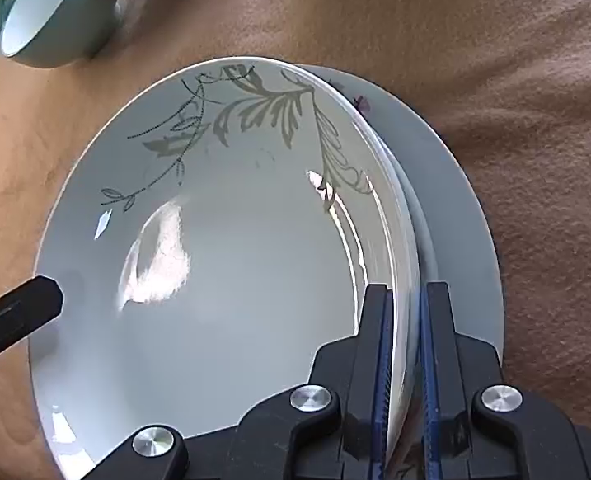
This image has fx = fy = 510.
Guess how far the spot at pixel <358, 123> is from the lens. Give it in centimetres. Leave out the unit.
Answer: 13.8
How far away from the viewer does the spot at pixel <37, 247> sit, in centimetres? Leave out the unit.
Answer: 31.9
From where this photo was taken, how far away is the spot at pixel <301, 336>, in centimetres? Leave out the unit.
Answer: 16.4
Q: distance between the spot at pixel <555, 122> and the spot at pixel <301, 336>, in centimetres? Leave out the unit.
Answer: 11.5
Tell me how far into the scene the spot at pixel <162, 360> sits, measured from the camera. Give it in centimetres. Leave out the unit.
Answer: 19.6
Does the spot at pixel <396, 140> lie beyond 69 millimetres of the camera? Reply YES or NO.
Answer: YES.
